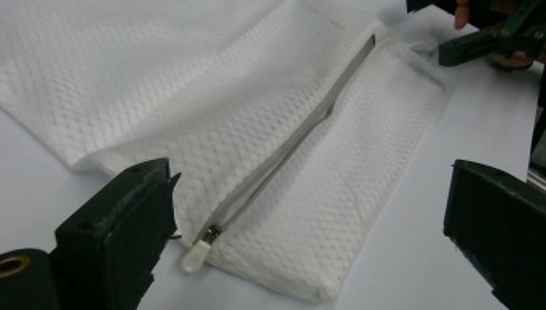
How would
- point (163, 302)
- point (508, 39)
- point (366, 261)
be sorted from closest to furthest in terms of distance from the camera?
point (163, 302)
point (366, 261)
point (508, 39)

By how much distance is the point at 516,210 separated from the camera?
0.073 metres

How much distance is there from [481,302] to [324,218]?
11.8cm

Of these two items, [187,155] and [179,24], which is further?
[179,24]

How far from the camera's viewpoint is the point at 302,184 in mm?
242

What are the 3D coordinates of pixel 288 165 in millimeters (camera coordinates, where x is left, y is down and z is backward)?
(-11, 7, -239)

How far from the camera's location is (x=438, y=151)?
0.951ft

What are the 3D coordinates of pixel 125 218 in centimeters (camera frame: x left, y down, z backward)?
(3.0, 1.3, -7.1)

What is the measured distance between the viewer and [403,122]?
0.298 metres

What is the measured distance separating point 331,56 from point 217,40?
9.9cm

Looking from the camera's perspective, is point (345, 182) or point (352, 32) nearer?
point (345, 182)

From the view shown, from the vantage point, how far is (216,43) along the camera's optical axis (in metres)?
0.297

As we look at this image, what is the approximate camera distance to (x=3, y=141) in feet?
0.702

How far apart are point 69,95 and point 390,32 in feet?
0.988

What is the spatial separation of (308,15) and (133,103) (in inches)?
7.78

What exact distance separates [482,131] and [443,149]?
0.185ft

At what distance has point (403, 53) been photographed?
349mm

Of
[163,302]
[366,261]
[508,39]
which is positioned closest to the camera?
[163,302]

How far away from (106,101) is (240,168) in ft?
0.368

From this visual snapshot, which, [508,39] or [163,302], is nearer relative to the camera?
[163,302]

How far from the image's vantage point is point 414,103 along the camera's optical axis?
315 mm

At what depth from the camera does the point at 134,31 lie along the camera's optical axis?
28.4cm

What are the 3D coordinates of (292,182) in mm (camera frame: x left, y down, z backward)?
(-14, 19, -240)
